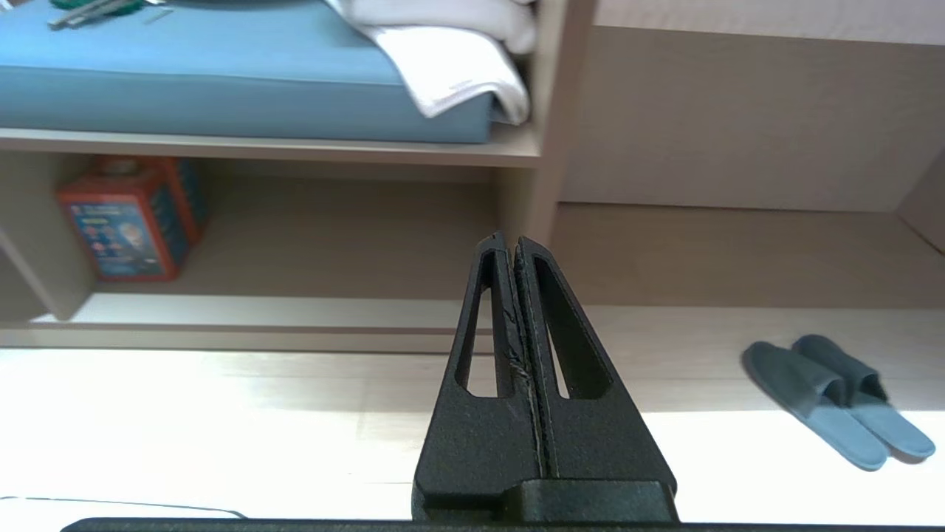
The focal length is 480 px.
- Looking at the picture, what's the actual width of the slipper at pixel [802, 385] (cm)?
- Approx. 10.5 centimetres.
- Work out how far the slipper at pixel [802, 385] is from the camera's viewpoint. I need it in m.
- Approx. 0.862 metres.
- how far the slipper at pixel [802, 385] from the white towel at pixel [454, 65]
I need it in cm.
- Approx. 81.9 centimetres.
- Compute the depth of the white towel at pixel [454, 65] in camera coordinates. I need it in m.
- Approx. 0.616 metres.
